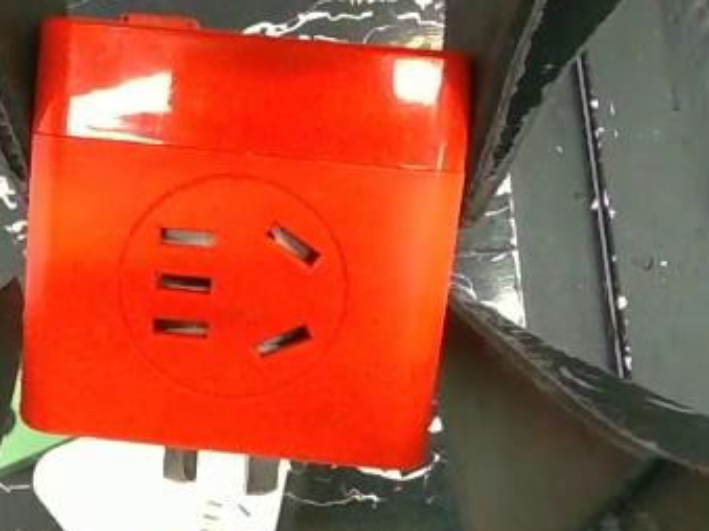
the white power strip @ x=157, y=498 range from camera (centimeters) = 37.9
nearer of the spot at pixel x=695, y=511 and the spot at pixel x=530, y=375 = spot at pixel x=695, y=511
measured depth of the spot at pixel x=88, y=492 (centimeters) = 37.8
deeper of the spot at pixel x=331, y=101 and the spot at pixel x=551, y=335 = spot at pixel x=551, y=335
